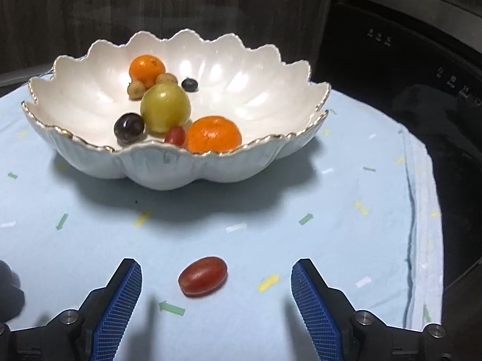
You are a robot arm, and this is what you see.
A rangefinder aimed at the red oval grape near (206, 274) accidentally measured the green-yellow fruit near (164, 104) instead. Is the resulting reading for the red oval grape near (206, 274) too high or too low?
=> too high
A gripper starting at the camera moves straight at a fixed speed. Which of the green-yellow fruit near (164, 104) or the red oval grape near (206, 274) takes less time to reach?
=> the red oval grape
